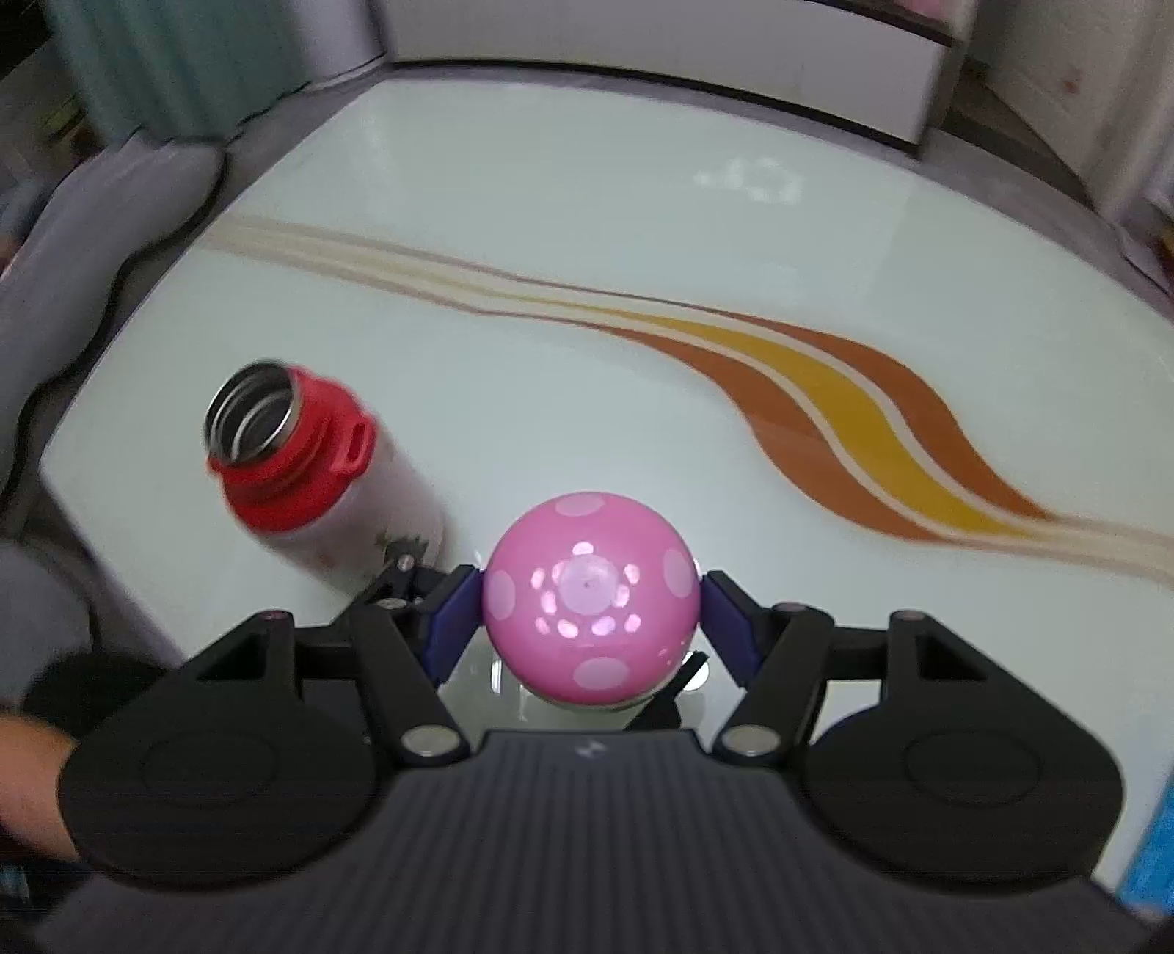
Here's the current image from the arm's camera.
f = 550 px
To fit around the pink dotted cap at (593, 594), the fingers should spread 6 centimetres.
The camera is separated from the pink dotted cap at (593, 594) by 13 centimetres.
